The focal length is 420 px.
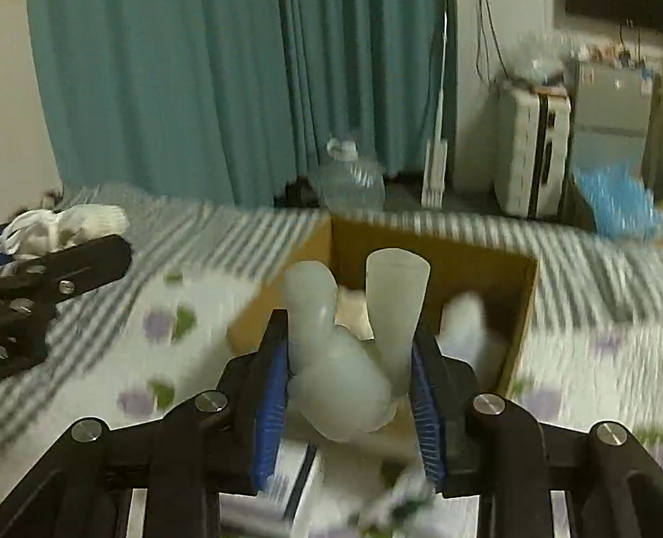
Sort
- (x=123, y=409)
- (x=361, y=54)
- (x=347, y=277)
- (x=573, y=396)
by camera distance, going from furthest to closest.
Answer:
(x=361, y=54) → (x=347, y=277) → (x=123, y=409) → (x=573, y=396)

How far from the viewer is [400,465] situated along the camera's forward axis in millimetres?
338

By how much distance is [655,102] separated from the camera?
4.893 ft

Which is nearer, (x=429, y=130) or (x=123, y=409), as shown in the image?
(x=123, y=409)

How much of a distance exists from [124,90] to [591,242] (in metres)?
1.195

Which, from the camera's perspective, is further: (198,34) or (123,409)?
(198,34)

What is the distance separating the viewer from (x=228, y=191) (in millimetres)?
1681

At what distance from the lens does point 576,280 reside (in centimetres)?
46.7

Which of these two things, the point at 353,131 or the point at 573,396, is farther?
the point at 353,131

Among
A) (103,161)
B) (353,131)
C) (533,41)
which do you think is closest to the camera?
(103,161)

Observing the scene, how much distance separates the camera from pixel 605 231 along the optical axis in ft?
4.261

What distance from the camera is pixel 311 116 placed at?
7.244ft

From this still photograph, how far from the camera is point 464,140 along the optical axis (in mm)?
2057

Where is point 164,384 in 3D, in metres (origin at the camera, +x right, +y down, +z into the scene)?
(-0.179, 0.129, 0.418)

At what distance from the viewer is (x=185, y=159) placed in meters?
1.369

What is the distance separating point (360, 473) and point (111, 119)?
109.0 centimetres

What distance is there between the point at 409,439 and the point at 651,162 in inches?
84.24

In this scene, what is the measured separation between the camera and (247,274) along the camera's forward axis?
0.532 meters

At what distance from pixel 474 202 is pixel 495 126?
0.417 metres

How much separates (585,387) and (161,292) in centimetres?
49.3

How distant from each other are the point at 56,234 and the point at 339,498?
289 mm

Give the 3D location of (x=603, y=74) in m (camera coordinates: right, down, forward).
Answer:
(1.146, -0.783, 1.347)

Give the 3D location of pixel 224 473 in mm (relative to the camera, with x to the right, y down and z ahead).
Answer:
(-19, 37, 68)
